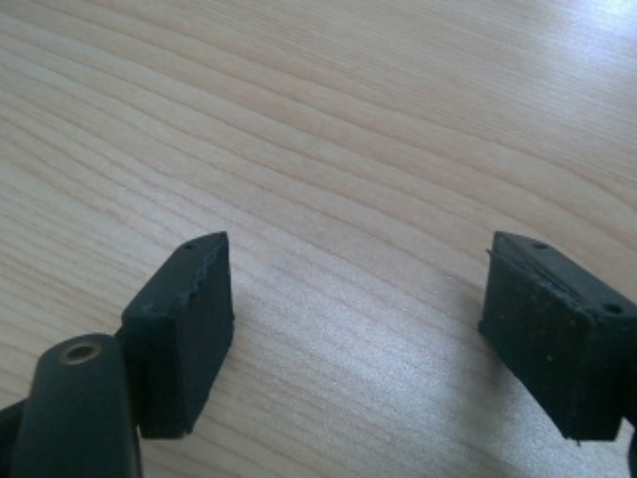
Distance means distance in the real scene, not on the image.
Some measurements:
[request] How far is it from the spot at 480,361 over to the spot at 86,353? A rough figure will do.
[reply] About 3 inches.
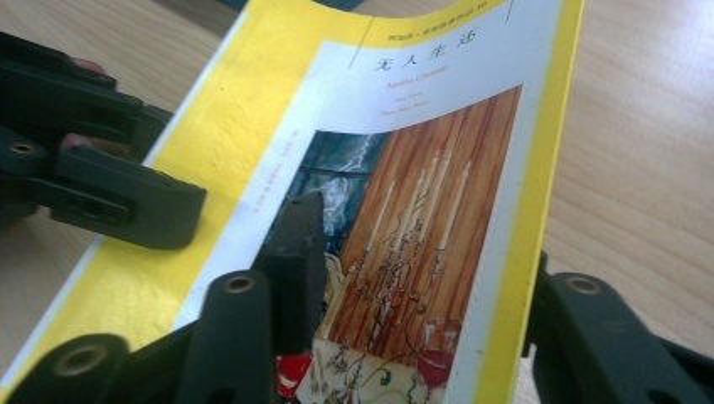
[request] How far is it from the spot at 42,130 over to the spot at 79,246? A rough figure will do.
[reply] About 2 inches.
